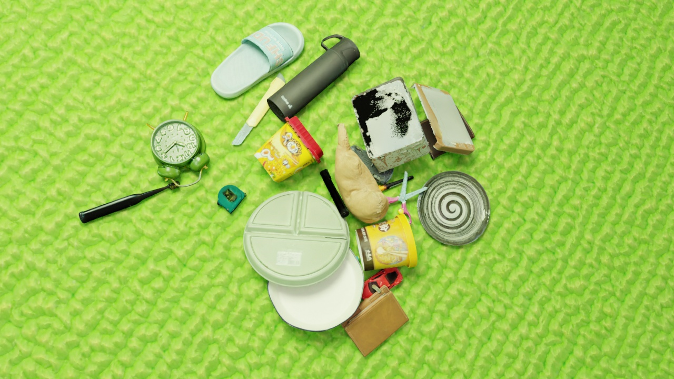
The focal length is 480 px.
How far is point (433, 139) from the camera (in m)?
1.161
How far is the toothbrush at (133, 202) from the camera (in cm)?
103.9
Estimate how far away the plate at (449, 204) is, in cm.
114.0
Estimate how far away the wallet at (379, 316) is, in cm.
105.2
